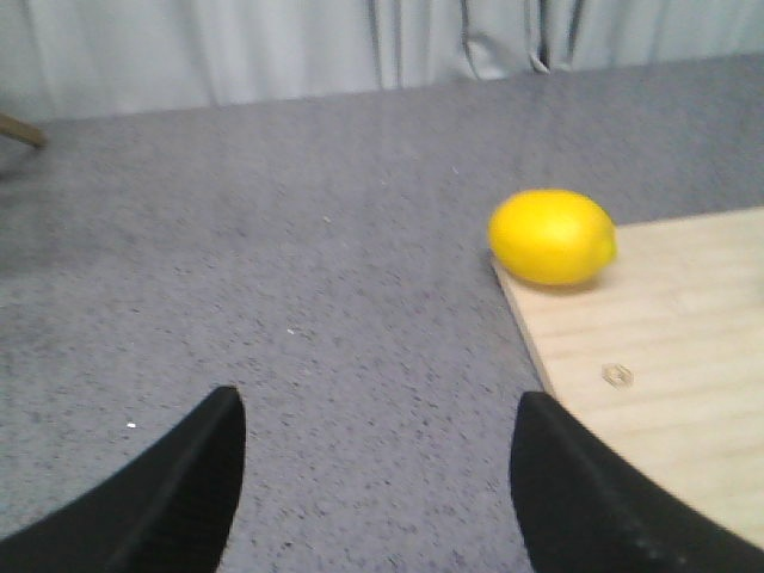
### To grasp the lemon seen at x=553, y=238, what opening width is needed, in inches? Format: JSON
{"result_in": 3.2}

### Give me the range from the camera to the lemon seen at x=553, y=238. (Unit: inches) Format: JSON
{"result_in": 14.9}

